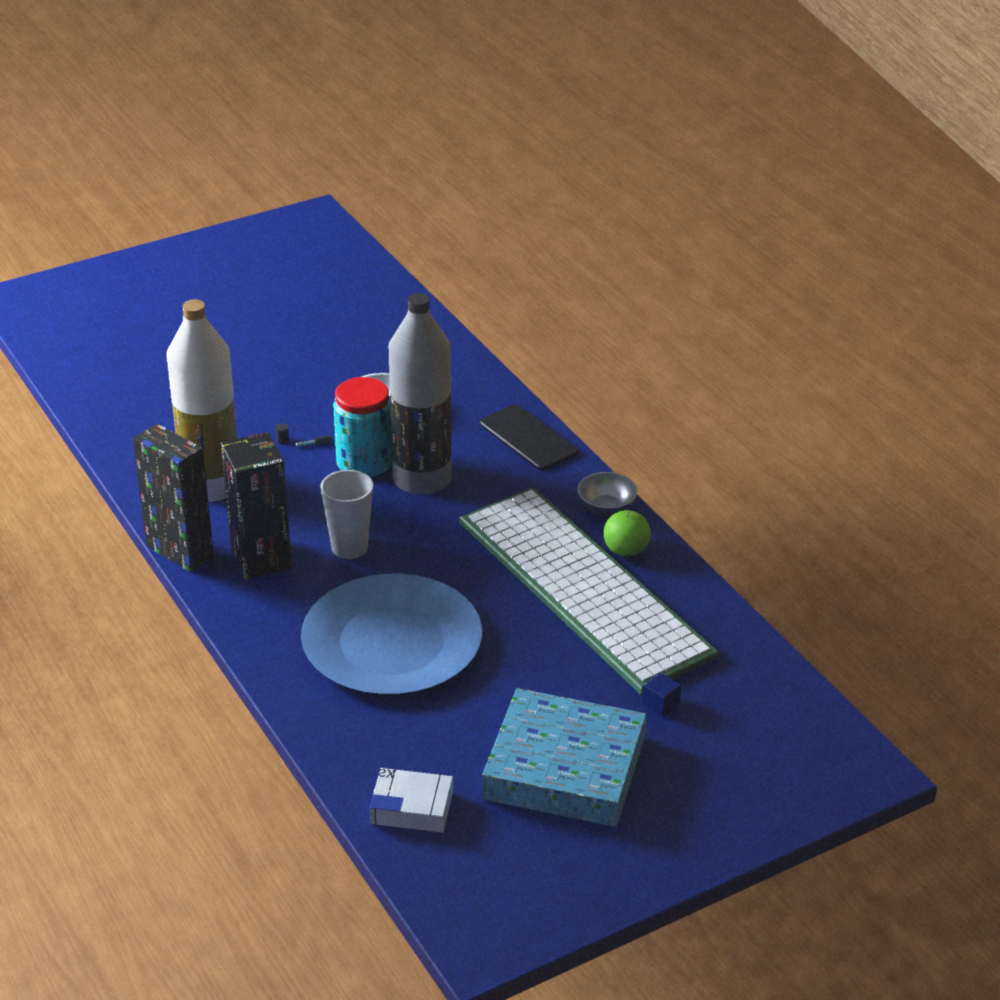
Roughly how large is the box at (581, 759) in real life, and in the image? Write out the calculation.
Physical size: about 17.5 cm
Edges: (495, 742), (633, 770)
Size in the image = sqrt((633 - 495)^2 + (770 - 742)^2) = 141 px
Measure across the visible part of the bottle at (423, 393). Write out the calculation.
Physical size: about 8.6 cm
Edges: (390, 393), (450, 393)
Size in the image = 450 - 390 = 60 px
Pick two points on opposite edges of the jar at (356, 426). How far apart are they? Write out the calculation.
Physical size: about 8.1 cm
Edges: (335, 427), (390, 426)
Size in the image = sqrt((390 - 335)^2 + (427 - 426)^2) = 55 px
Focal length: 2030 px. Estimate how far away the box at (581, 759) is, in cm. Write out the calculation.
Depth = focal length * physical size / size in the image = 2030 * 17.5 / 141 = 252.0 cm
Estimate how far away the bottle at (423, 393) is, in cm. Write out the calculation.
Depth = focal length * physical size / size in the image = 2030 * 8.6 / 60 = 291.0 cm
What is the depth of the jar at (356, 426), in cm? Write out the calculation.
Depth = focal length * physical size / size in the image = 2030 * 8.1 / 55 = 299.0 cm
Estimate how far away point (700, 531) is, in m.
4.222
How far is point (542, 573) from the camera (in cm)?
282.0
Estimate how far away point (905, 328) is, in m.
4.841
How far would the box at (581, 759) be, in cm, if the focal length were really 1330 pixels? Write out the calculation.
Depth = focal length * physical size / size in the image = 1330 * 17.5 / 141 = 165.1 cm
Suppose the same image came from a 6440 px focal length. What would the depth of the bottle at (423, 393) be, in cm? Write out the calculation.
Depth = focal length * physical size / size in the image = 6440 * 8.6 / 60 = 923.1 cm
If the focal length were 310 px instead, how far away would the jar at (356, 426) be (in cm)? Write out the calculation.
Depth = focal length * physical size / size in the image = 310 * 8.1 / 55 = 45.7 cm
